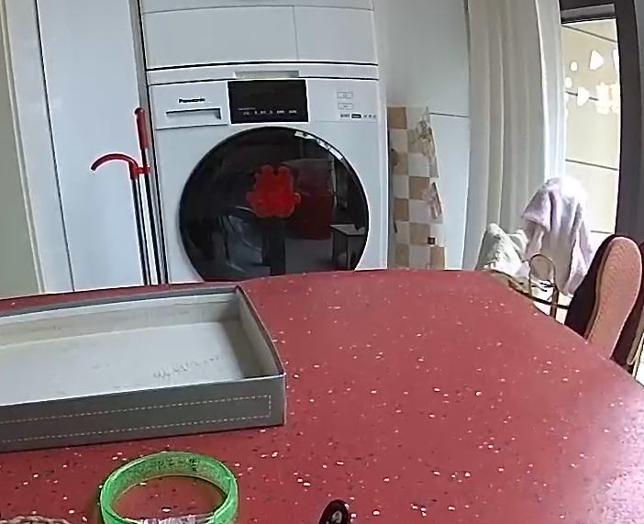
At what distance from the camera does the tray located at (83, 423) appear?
322 millimetres

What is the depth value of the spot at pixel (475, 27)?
1333 millimetres

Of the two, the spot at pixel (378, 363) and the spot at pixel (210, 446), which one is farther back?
the spot at pixel (378, 363)

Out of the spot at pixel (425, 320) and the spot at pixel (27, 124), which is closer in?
the spot at pixel (425, 320)

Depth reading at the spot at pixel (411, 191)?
1589 millimetres

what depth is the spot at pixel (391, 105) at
1551 millimetres

